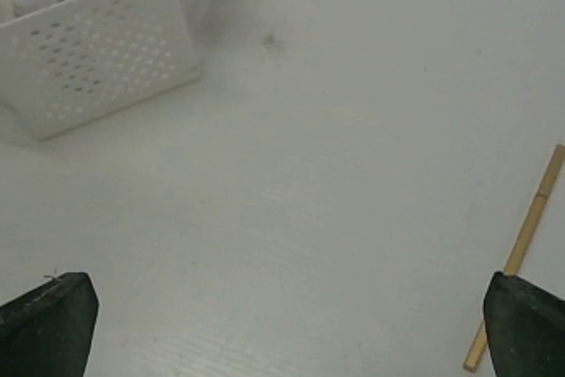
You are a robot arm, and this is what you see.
Q: Relative position in the image: is the thin tan stick at [554, 166] right or left of the white perforated organizer box at [108, 48]?
A) right
B) left
A: A
Q: Up or down in the image: which way must the white perforated organizer box at [108, 48] move to reach the thin tan stick at [554, 166]?
A) down
B) up
A: A
Q: Determine whether a 400 millimeters forward translation of the gripper moves the fingertips beyond the point level with the thin tan stick at [554, 166].
A) Yes
B) No
A: A
Q: Does 600 millimeters of forward motion overshoot the white perforated organizer box at [108, 48], in terms of where the gripper's fingertips end up?
A) No
B) Yes
A: B
